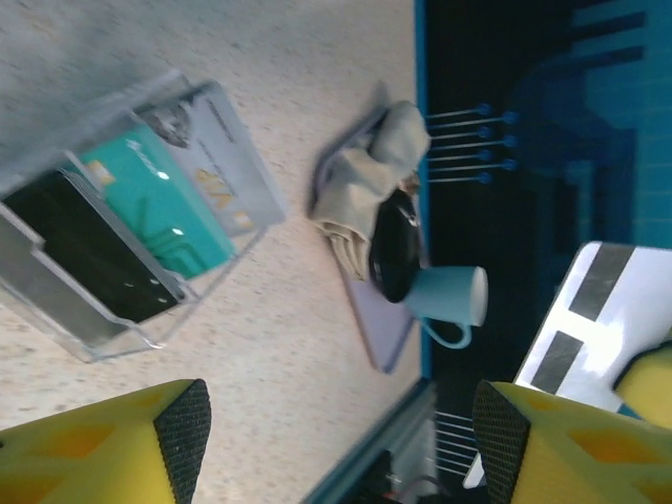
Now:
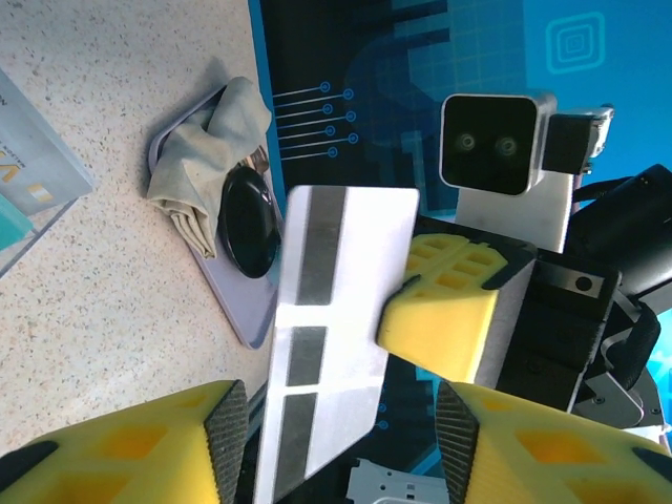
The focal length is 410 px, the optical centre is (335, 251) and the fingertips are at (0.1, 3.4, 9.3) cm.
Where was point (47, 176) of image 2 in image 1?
[250, 205]
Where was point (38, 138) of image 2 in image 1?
[251, 172]
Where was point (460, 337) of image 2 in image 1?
out of view
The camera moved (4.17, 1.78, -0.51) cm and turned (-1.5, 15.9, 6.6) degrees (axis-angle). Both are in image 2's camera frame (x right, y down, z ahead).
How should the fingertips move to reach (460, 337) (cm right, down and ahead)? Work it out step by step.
Match in image 1: out of view, so can't triangulate
Depth by eye ≈ 12.7 cm
Right of the camera = (x - centre x) * depth / focal length = (460 - 335) * 12.7 / 410 = 3.9 cm
Down from the camera = (y - centre y) * depth / focal length = (337 - 251) * 12.7 / 410 = 2.7 cm
Offset = (right, down, depth) - fingertips = (3.9, 2.7, 12.7) - (0.1, 3.4, 9.3) = (3.8, -0.7, 3.4) cm
Between the fingers? no
